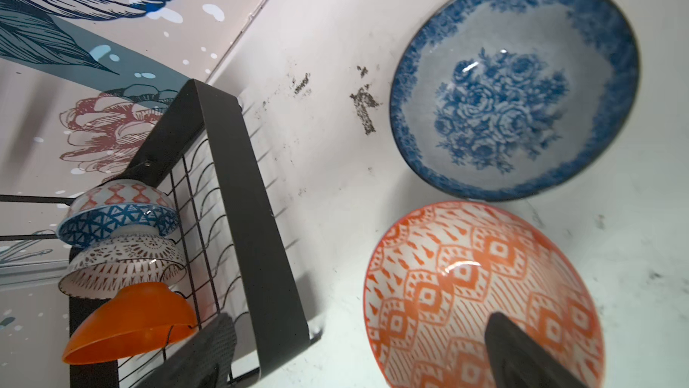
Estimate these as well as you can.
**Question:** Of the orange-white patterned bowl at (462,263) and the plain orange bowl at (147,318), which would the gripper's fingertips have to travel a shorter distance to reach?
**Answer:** the orange-white patterned bowl

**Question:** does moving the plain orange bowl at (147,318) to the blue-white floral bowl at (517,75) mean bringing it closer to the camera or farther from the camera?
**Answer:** closer

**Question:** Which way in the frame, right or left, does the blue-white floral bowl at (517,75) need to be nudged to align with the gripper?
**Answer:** left

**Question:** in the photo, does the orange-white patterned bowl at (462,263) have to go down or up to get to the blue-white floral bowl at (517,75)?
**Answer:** up

